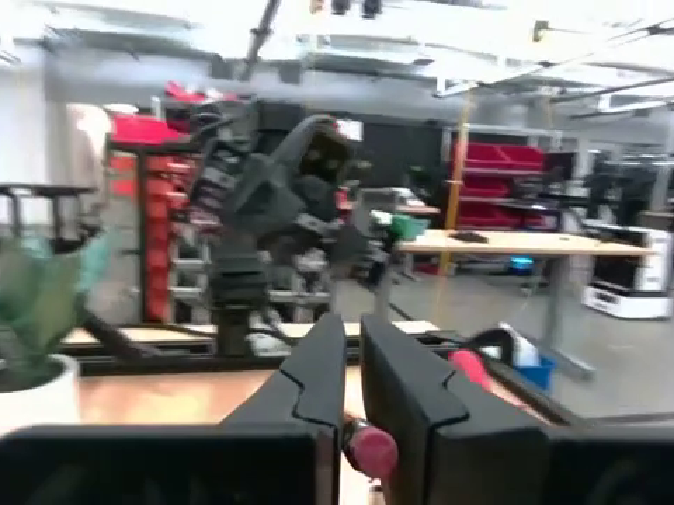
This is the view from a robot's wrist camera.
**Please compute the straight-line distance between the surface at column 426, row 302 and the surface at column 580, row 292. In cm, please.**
144.2

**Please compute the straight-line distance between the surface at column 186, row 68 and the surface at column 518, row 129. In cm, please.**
351.3

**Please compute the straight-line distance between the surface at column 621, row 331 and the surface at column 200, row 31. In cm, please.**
451.7

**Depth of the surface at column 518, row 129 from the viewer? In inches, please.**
195.3

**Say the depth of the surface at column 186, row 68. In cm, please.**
445.7

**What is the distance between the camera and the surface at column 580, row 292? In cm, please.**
413.9

